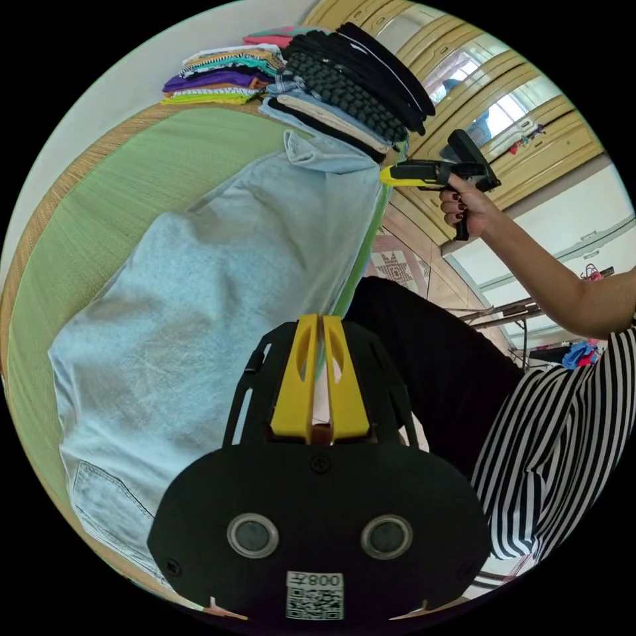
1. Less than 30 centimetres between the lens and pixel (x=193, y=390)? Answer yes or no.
yes
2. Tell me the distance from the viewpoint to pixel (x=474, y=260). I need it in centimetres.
Around 148 centimetres.
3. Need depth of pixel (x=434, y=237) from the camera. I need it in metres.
Close to 1.58 metres.
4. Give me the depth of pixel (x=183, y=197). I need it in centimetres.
The camera is 18 centimetres from pixel (x=183, y=197).
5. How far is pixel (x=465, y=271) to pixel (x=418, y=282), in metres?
0.84 metres or so.
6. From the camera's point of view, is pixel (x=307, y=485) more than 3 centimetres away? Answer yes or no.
yes
